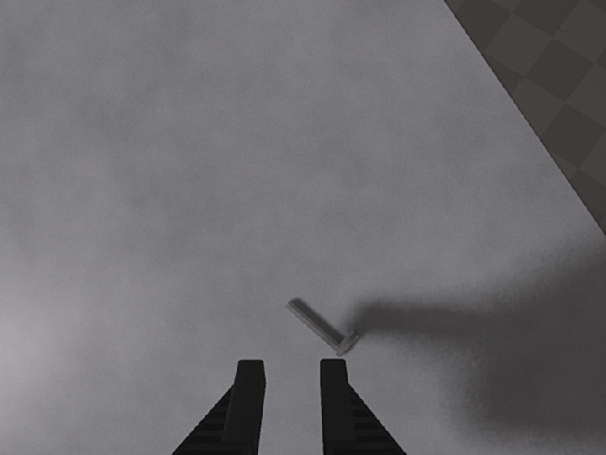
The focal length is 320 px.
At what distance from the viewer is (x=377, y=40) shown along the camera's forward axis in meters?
0.15

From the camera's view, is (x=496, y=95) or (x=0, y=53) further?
(x=0, y=53)

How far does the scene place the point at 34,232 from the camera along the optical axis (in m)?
0.16

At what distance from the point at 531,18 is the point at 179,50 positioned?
0.16 meters

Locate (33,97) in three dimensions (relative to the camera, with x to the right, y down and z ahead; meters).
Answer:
(-0.137, -0.066, 0.164)

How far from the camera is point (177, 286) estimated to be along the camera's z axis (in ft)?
0.51

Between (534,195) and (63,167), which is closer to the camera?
(534,195)

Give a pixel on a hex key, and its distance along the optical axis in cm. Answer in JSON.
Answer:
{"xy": [321, 332], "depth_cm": 14.6}

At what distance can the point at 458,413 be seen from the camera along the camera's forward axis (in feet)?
0.47

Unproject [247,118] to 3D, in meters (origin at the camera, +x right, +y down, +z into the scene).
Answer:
(-0.027, -0.052, 0.154)

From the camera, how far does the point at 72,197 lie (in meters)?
0.16

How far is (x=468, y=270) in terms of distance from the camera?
14.4 cm

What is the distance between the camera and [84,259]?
6.30 inches

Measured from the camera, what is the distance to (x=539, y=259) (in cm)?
14.1

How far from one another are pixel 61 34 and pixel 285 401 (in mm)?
212

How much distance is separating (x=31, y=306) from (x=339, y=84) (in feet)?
0.61

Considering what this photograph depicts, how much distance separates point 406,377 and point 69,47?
22.9cm
